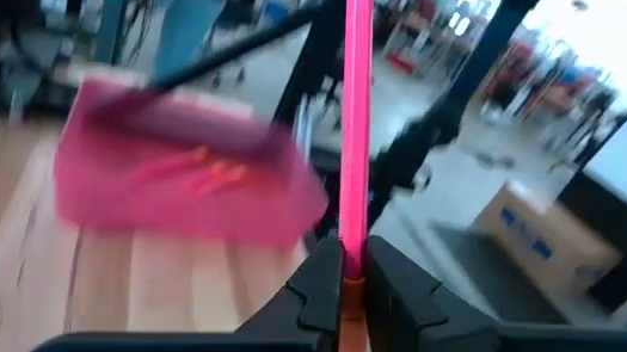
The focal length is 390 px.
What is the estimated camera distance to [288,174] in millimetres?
509

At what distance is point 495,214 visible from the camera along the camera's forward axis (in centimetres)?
315.8

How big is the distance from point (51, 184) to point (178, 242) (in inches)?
5.30

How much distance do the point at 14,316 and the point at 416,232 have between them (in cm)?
262.2

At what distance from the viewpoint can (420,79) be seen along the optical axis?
16.007 feet

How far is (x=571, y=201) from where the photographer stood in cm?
298.3

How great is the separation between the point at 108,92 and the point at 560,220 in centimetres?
320.4

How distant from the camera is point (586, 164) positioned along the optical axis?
297.2 cm

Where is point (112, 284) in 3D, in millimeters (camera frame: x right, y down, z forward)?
(-164, 89, 313)

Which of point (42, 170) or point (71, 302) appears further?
point (42, 170)

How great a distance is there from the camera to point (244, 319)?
337 mm

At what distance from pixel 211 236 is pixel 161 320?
0.353 ft

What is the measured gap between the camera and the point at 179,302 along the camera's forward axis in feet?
1.065

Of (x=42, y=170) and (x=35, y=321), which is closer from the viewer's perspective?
(x=35, y=321)

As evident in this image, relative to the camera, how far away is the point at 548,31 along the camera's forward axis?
446.6 centimetres

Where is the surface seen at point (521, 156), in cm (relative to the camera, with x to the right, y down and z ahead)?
(270.8, -24.8, 498.8)

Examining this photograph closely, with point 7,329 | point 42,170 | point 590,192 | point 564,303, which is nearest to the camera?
point 7,329

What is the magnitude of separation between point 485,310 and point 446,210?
3.621 ft

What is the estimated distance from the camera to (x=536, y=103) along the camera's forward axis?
16.200ft

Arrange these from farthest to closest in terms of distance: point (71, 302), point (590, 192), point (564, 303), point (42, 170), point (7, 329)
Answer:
point (590, 192), point (564, 303), point (42, 170), point (71, 302), point (7, 329)

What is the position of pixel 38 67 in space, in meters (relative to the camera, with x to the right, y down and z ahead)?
(-0.335, -0.132, 0.476)

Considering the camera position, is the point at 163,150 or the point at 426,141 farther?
the point at 426,141

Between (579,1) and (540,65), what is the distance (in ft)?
2.757
